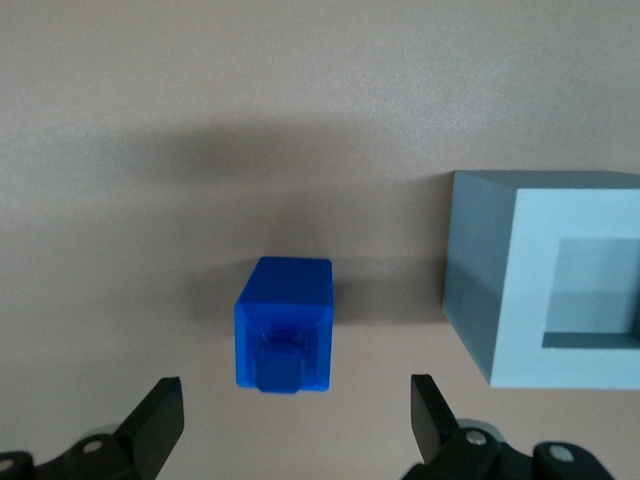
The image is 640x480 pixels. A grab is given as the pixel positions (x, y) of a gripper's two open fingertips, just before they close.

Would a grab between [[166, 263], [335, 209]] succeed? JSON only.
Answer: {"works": false, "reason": "misses"}

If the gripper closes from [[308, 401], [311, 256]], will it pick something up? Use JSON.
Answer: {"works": true}

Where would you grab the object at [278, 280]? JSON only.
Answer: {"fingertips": [[218, 329], [352, 332]]}

